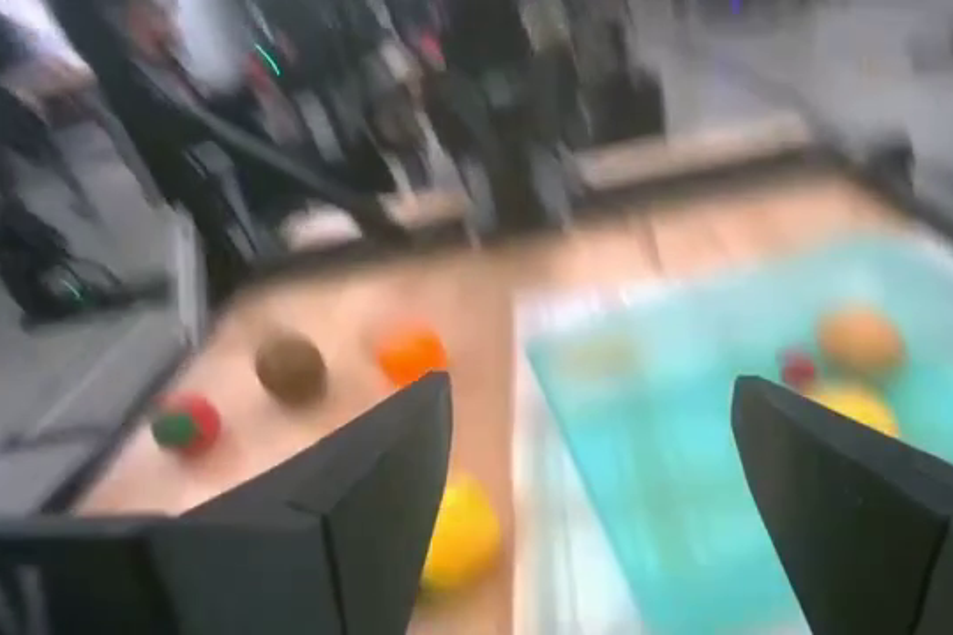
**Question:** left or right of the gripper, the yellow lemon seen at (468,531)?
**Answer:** left

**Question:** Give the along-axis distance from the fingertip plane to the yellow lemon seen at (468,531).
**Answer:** 14.0 centimetres

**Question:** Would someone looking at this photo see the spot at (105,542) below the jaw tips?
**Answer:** yes

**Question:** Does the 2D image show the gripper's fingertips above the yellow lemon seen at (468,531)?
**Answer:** yes

